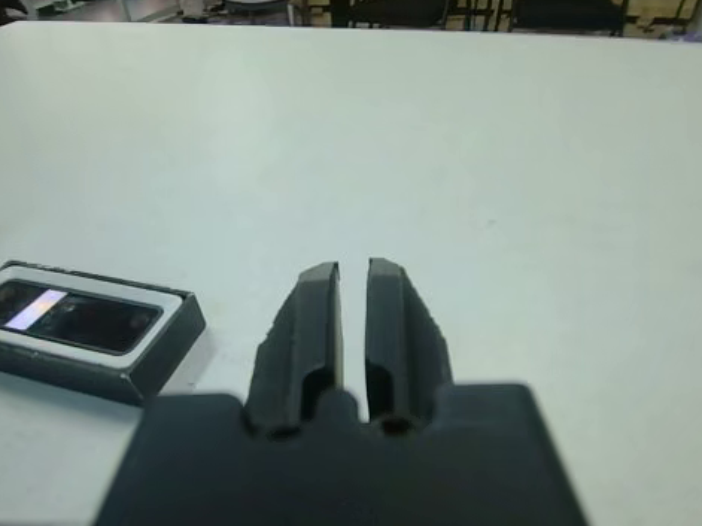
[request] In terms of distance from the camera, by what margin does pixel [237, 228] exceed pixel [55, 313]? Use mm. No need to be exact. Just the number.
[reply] 83
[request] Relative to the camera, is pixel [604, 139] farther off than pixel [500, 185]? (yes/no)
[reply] yes
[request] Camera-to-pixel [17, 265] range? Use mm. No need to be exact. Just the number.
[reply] 220
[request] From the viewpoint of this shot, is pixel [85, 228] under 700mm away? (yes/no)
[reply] yes
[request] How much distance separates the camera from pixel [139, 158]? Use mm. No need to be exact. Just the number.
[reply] 361
